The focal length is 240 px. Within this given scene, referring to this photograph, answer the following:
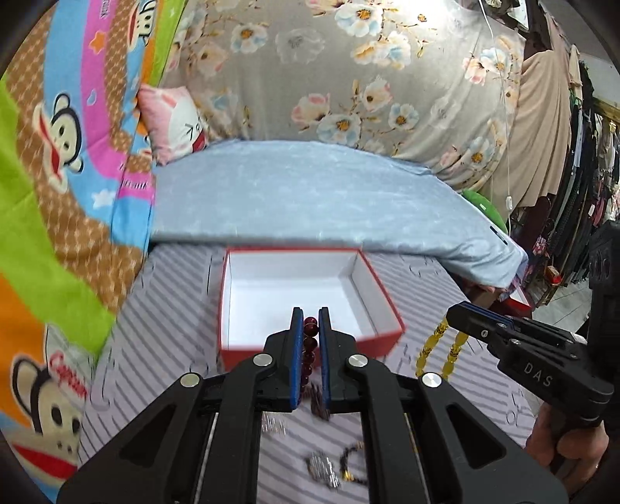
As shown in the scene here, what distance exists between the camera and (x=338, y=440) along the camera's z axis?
0.680 ft

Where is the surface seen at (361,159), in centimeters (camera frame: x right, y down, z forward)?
(23.9, -43.1, 104.5)

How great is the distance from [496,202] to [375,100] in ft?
2.930

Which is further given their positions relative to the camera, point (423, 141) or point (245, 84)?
point (423, 141)

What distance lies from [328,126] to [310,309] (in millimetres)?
1001

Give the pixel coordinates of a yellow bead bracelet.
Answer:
[438, 345]

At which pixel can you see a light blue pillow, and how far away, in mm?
[310, 194], 657 mm

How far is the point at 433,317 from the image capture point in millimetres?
380

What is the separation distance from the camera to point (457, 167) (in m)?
1.087

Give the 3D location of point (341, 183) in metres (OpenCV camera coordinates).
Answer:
(0.104, -0.233, 0.782)

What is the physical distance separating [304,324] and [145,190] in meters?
0.569

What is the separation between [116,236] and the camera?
365 millimetres

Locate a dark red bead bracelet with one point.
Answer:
[310,341]

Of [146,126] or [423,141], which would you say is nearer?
[146,126]

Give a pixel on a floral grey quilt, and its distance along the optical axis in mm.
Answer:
[349,70], 847 mm

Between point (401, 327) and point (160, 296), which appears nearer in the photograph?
point (401, 327)

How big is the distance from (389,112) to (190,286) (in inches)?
45.65

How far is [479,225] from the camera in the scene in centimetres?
77.4

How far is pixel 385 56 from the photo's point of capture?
0.786m

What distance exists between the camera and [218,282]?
0.384 meters

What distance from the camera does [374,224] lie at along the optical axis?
1.865 feet
